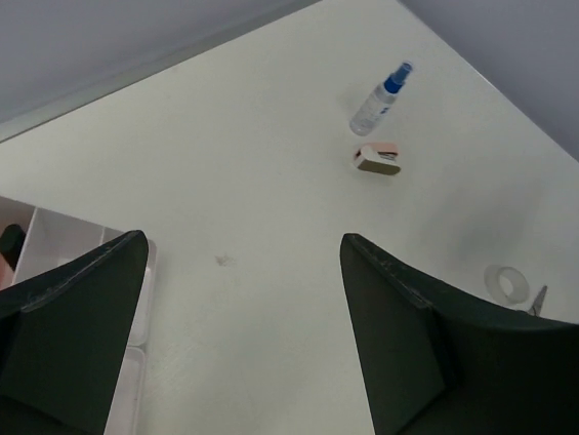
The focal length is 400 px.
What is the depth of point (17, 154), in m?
0.442
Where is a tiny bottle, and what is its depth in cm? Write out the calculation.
Pixel: (368, 117)
Edge pixels: (356, 133), (410, 63)
Size in the image = sqrt((410 - 356)^2 + (133 - 63)^2) = 88 px
Physical size: about 12.4 cm
Depth = focal length * physical size / size in the image = 400 * 12.4 / 88 = 56.4 cm
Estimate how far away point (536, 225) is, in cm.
60.2
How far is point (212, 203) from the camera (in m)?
0.478
